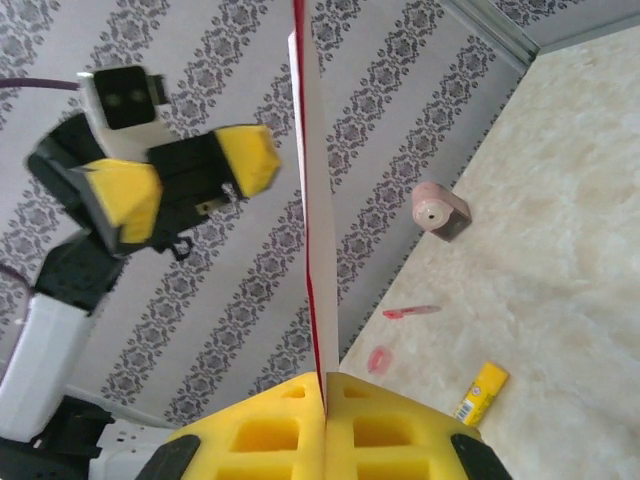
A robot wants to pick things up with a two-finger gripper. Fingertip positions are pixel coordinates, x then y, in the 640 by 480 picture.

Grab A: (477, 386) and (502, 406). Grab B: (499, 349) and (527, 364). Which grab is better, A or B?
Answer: A

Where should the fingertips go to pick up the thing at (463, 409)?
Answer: [[470, 428], [510, 365]]

